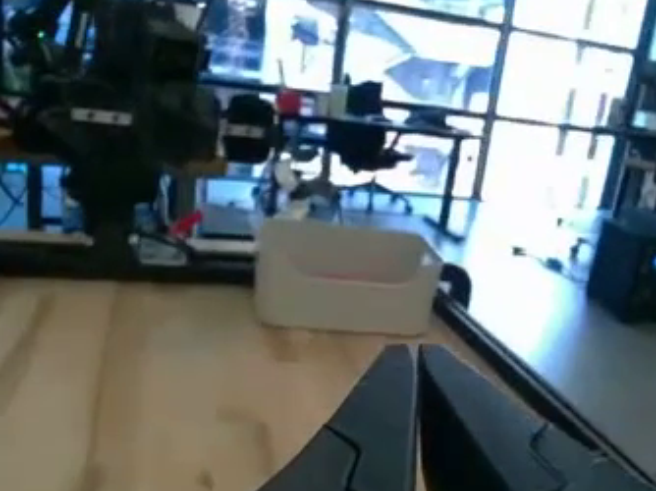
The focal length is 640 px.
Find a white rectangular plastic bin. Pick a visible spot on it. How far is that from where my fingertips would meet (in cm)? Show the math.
Where the fingertips would meet: at (427, 377), depth ≈ 10.9 cm
White rectangular plastic bin: at (323, 254), depth ≈ 76.0 cm
Forward = object depth - fingertip depth = 76.0 - 10.9 = 65.1 cm
Right of the fingertips ≈ -6.0 cm
Down from the fingertips ≈ -3.4 cm
Total distance = sqrt(forward^2 + right^2 + down^2) = sqrt(65.1^2 + (-6.0)^2 + (-3.4)^2) = 65.5 cm
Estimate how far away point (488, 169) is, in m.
5.037
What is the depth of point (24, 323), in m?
0.579
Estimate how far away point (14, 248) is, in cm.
69.4
